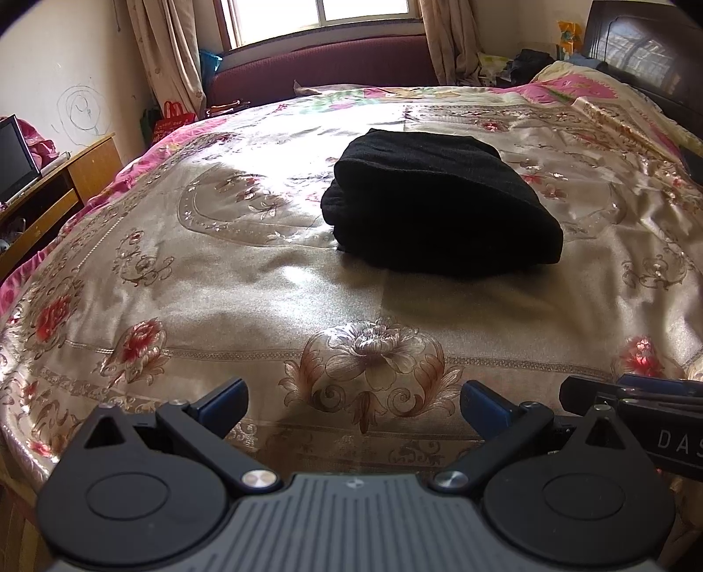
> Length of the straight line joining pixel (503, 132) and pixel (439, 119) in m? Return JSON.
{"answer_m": 0.153}
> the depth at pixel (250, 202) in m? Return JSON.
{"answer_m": 0.396}
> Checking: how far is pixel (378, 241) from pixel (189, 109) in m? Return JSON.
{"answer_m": 2.323}
